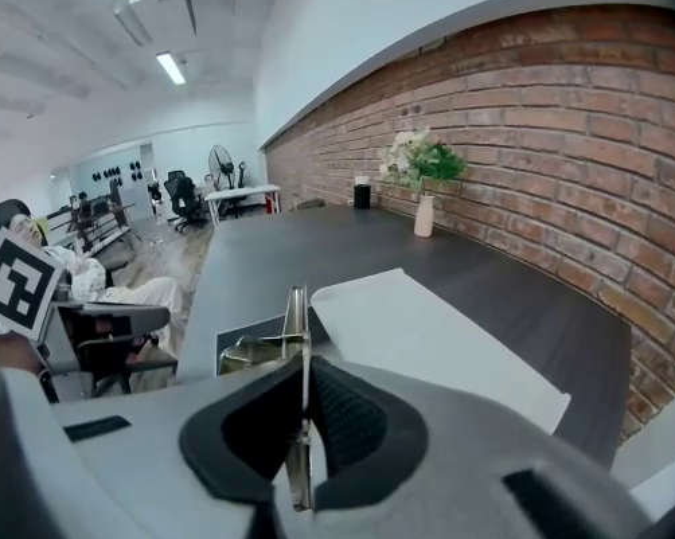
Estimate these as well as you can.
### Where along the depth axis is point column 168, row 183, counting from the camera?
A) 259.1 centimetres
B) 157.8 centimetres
A

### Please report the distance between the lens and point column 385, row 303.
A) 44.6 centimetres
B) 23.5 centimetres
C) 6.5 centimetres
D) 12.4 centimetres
B

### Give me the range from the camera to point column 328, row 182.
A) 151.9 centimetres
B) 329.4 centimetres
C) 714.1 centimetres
A

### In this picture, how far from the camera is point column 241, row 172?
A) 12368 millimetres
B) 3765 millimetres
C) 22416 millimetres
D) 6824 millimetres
B

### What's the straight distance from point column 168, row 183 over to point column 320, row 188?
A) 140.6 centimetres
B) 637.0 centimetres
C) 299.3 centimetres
C

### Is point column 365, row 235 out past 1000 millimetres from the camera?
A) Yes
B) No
B

